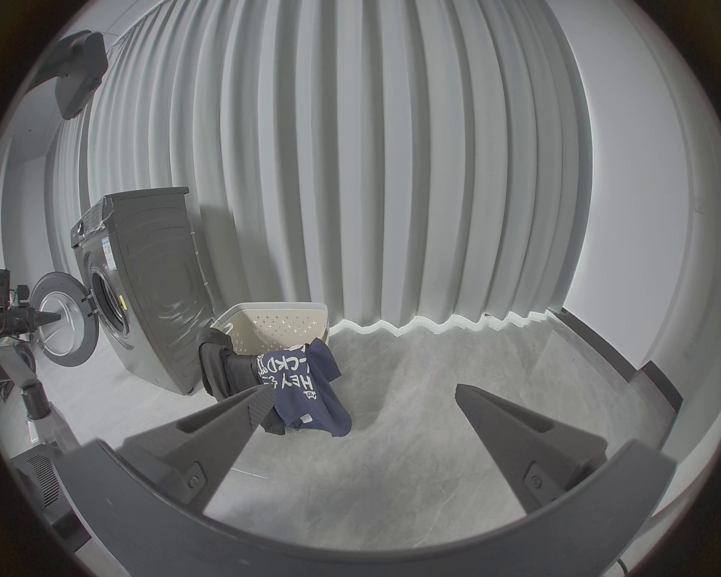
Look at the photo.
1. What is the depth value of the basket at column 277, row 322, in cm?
about 70 centimetres
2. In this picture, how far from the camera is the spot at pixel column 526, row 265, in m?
about 0.94 metres
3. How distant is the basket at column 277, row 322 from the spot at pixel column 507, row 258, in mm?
about 1193 millimetres
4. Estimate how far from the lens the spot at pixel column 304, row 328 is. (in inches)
about 28 inches
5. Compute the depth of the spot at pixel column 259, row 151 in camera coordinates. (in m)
about 0.77 metres
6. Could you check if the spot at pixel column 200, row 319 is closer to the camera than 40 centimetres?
no
